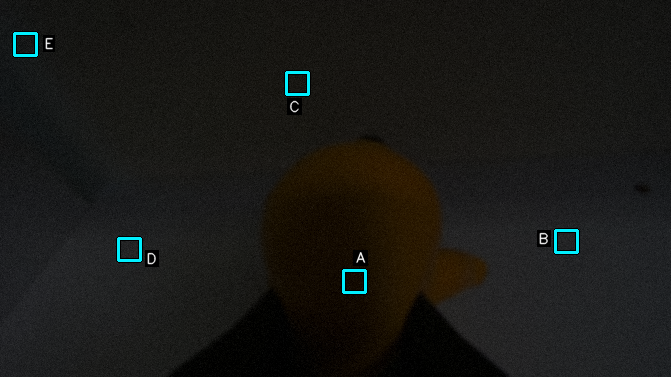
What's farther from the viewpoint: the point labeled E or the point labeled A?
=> the point labeled E
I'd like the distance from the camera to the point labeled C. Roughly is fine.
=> roughly 227 millimetres
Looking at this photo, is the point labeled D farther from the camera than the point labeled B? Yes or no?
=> yes
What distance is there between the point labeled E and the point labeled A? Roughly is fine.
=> roughly 275 millimetres
